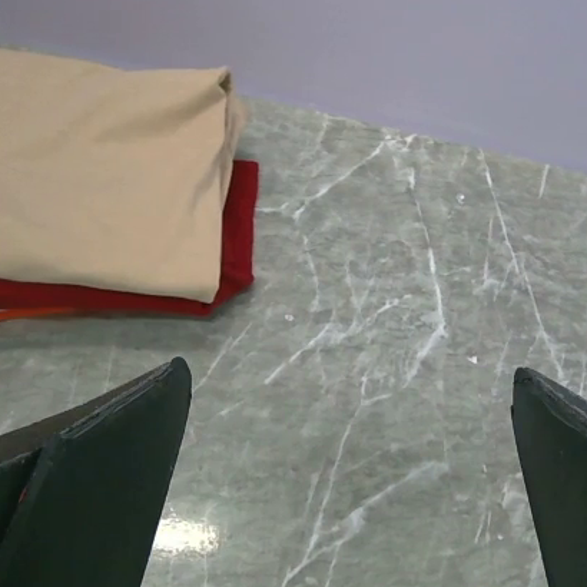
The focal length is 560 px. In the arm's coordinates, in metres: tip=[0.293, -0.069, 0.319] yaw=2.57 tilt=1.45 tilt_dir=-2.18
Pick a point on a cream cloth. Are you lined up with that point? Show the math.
Cream cloth: pixel (66, 171)
Going straight down, the gripper lands at: (242, 552)
Gap right in the image ~ -0.168 m
Gap up in the image ~ 0.233 m
Image right, in the arm's axes = (cos(yaw), sin(yaw)) = (cos(2.57), sin(2.57)) = (-0.841, 0.541)
Image up, in the arm's axes = (-sin(yaw), cos(yaw)) = (-0.541, -0.841)
Move = gap right * image right + gap up * image up = -0.168 * (-0.841, 0.541) + 0.233 * (-0.541, -0.841) = (0.015, -0.287) m
Target = tip + move = (0.293, -0.069) + (0.015, -0.287) = (0.308, -0.356) m
Length of the move = sqrt(0.015**2 + (-0.287)**2) = 0.287 m
Lined up (within 0.02 m)? 0.287 >= 0.02, so no
